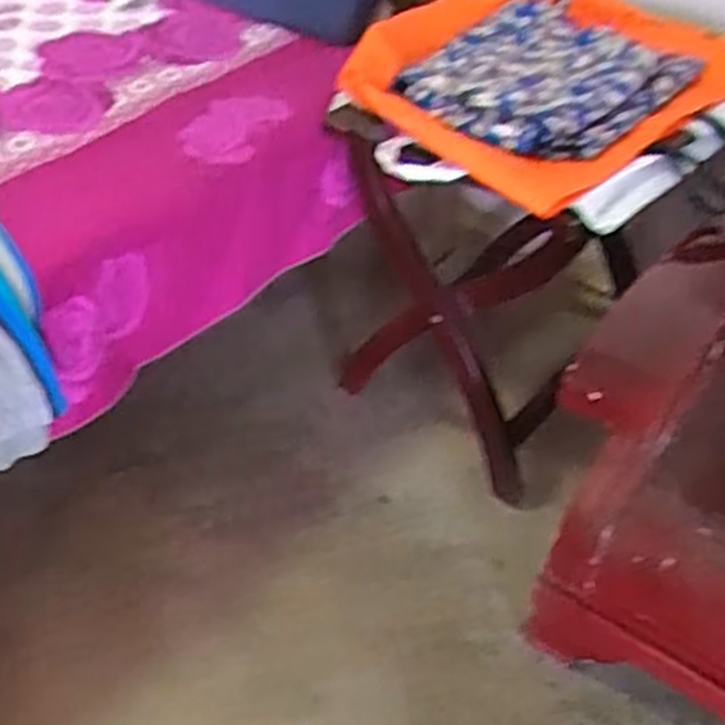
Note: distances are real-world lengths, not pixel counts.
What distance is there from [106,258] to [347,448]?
1.914 feet

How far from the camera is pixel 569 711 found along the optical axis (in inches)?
47.52

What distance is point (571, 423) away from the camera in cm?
143.7

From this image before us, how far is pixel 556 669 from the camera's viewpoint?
1250mm

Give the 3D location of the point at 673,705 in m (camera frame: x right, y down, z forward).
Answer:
(0.430, 0.475, 1.220)

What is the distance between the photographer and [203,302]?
133.5 cm

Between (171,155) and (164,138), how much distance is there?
31 mm

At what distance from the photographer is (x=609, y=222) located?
1045 millimetres

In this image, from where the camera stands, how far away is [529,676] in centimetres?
123.9

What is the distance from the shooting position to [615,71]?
1.207m

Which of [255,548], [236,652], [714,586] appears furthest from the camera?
[255,548]

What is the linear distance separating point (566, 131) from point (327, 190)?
1.376 ft

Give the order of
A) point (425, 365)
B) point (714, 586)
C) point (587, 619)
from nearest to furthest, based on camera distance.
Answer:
point (714, 586) < point (587, 619) < point (425, 365)

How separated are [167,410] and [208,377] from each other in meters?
0.112

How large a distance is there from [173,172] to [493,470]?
0.705 metres

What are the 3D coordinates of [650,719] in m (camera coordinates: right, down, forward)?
(0.395, 0.490, 1.207)

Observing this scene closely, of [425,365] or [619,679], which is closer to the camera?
[619,679]

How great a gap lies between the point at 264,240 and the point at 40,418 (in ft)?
1.682

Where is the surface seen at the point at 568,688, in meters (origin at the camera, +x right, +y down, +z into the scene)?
(0.288, 0.457, 1.228)

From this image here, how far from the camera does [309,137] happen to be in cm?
130.1

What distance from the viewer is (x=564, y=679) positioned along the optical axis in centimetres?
123.9

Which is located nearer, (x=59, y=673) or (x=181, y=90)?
(x=59, y=673)

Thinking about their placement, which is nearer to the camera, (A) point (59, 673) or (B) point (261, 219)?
(A) point (59, 673)
